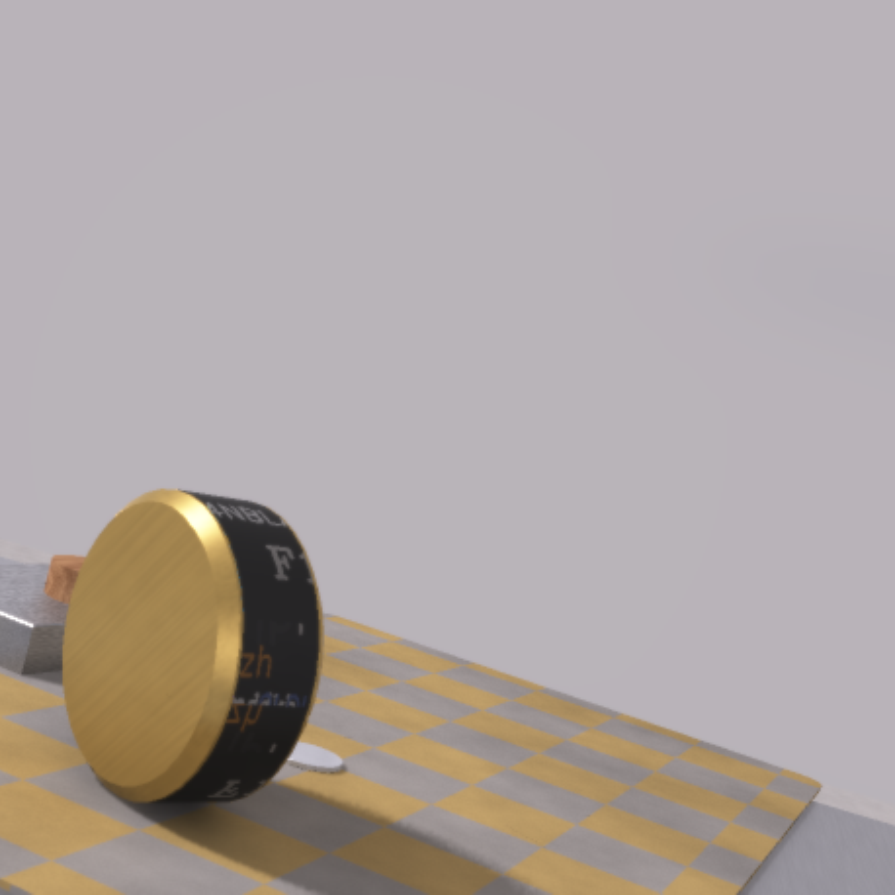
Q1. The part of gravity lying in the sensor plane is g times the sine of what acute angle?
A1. 87 degrees

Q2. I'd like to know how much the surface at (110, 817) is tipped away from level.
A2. 0 degrees

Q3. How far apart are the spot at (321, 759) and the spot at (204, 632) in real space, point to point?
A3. 0.12 m

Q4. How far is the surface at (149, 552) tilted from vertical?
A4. 0 degrees

